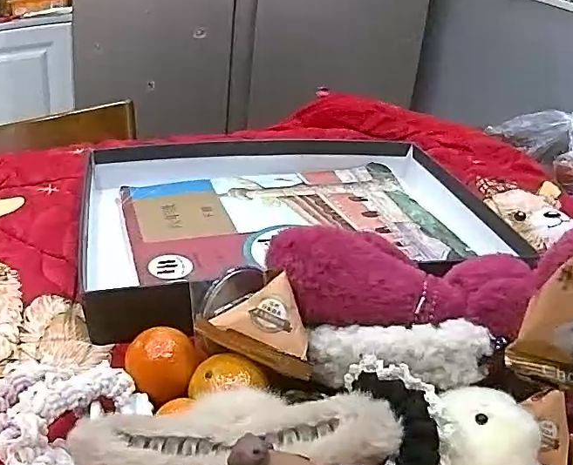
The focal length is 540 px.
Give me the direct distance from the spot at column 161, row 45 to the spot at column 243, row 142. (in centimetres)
About 88.4 cm

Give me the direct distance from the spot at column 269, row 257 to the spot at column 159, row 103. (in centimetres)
About 113.6 cm

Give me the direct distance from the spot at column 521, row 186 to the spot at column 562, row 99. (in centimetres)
About 59.1 cm

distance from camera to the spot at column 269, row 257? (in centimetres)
About 27.2 cm

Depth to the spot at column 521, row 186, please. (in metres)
About 0.550 m

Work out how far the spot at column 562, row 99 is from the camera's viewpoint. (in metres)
About 0.992 m

